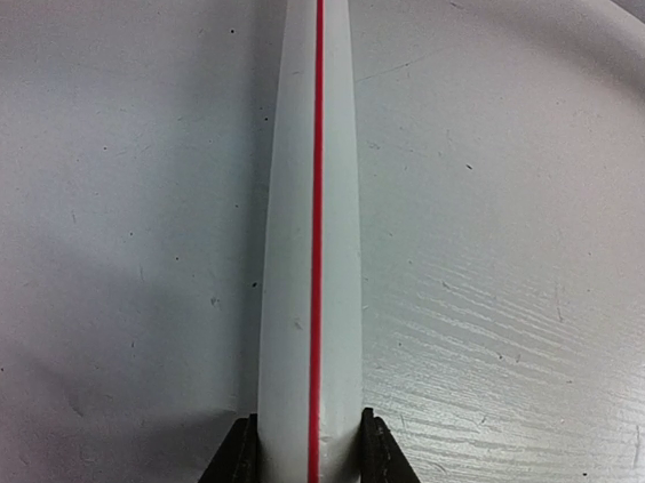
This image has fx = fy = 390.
Input: Find the distance between the point at (x=174, y=252) and the camera. Give it in inches.
Output: Depth: 4.5 inches.
Input: What is the range offset of the point at (x=343, y=57) behind the point at (x=294, y=389)? Give it in inches.
Output: That's about 1.8 inches.
Input: Estimate the distance from the camera to the point at (x=403, y=222). Give it in inches.
Output: The camera is 5.1 inches from the point at (x=403, y=222).
Input: How far away from the viewer does the point at (x=45, y=154) sit? Give it in inches.
Output: The point at (x=45, y=154) sits about 4.8 inches away.
Input: Find the distance between the point at (x=263, y=136) and the camera. Give it in inches.
Output: About 5.3 inches from the camera.
Input: How far would I have to move to get from the point at (x=174, y=252) to the point at (x=45, y=154) in a straight line? Give it in inches.
Output: Somewhere around 2.8 inches.
Input: Can you tell how far the point at (x=16, y=136) is from the camera? Give it in inches.
Output: The camera is 4.8 inches from the point at (x=16, y=136).
